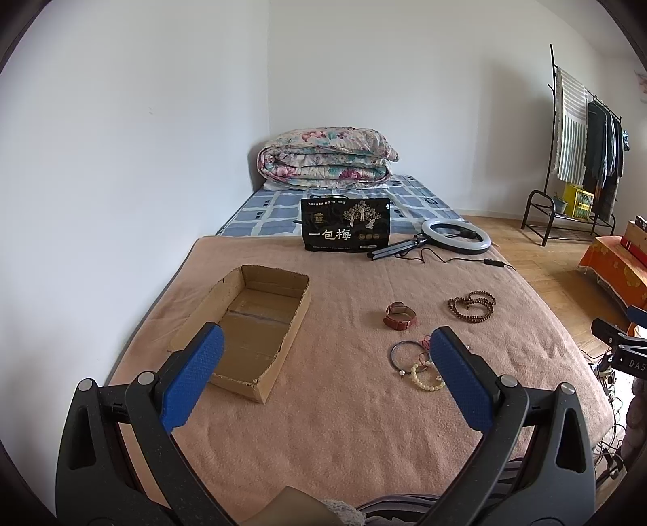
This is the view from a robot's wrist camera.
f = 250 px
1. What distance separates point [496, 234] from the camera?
Roughly 155 cm.
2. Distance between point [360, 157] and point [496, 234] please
Roughly 121 cm.
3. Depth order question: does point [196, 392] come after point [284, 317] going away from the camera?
Nope.
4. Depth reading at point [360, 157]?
Roughly 123 cm.
